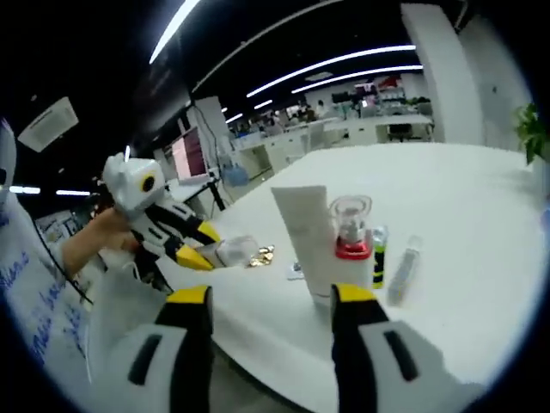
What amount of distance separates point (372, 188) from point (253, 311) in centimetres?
46.4

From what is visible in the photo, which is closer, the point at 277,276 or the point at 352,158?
the point at 277,276

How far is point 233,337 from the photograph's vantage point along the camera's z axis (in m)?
0.221

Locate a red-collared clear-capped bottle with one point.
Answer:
(351,234)

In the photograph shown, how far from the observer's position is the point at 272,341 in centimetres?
20.2

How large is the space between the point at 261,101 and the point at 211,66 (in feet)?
7.908

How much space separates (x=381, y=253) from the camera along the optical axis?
0.269m

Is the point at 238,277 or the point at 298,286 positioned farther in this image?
the point at 238,277

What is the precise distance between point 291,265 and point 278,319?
11.8 cm

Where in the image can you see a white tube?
(307, 237)

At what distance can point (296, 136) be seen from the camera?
260.1 centimetres

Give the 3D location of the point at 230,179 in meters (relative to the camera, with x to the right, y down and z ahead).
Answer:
(-0.918, -0.567, 3.812)

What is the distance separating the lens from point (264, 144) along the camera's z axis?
311.3 centimetres

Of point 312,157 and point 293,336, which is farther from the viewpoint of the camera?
point 312,157

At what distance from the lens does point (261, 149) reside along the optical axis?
3971 mm

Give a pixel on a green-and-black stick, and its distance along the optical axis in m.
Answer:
(378, 255), 0.267 m

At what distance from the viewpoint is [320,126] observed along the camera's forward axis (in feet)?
6.536

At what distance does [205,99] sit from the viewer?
162.46 inches

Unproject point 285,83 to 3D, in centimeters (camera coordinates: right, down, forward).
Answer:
(38.4, -368.5, 455.8)

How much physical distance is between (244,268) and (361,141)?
229.6 centimetres
